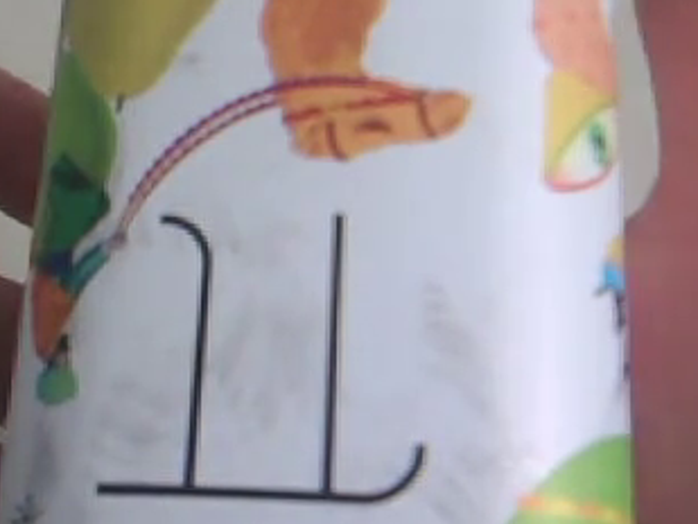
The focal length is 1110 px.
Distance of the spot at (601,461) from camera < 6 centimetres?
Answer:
No.
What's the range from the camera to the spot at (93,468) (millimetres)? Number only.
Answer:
87
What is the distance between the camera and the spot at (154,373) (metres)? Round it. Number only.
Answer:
0.09
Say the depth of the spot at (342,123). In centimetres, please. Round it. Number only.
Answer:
9
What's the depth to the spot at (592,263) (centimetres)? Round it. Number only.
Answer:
10
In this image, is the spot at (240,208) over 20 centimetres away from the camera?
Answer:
No.
